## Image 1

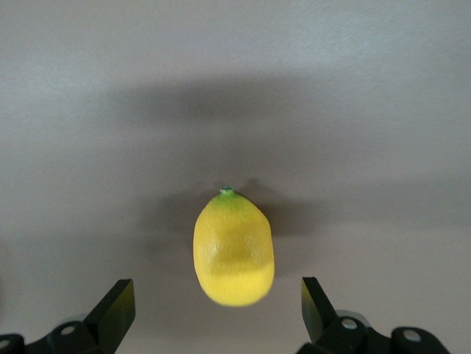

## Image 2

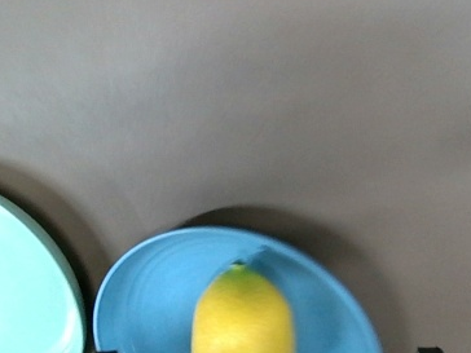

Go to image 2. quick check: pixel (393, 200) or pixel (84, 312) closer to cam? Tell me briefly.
Pixel (393, 200), it seems.
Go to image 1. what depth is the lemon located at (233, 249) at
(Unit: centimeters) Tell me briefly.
19.4 cm, roughly.
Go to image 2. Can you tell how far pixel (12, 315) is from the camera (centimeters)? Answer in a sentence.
The depth is 41.9 cm.
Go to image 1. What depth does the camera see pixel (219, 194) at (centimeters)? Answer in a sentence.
I'd say 23.8 cm.
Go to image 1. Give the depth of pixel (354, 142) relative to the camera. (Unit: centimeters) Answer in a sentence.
It's 20.9 cm away.
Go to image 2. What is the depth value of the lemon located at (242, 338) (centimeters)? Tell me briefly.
Approximately 28.9 cm.
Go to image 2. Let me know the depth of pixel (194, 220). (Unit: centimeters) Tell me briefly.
Somewhere near 33.9 cm.
